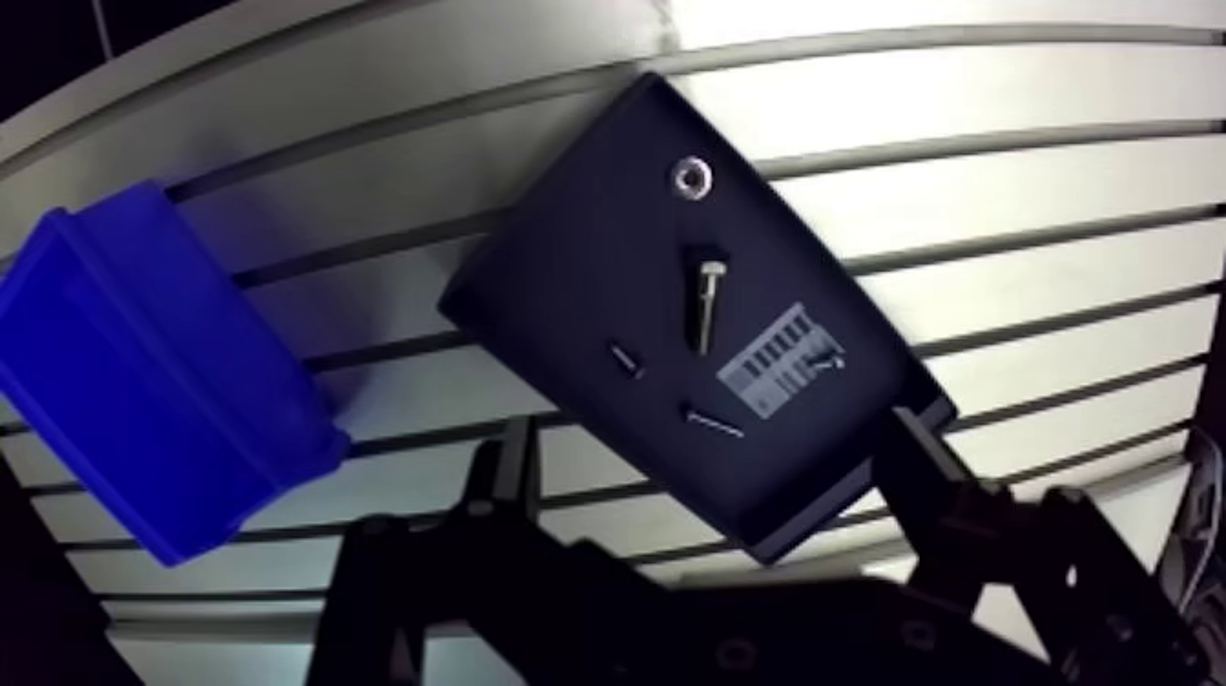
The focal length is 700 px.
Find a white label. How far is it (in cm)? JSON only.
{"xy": [781, 378], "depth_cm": 31.4}
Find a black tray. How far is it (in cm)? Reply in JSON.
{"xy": [584, 238], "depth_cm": 28.9}
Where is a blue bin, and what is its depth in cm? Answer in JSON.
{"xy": [148, 393], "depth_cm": 32.4}
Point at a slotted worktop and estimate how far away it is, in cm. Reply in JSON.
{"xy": [1040, 238], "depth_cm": 29.2}
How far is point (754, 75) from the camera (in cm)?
26.1
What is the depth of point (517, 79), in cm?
26.3
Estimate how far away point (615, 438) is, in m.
0.324
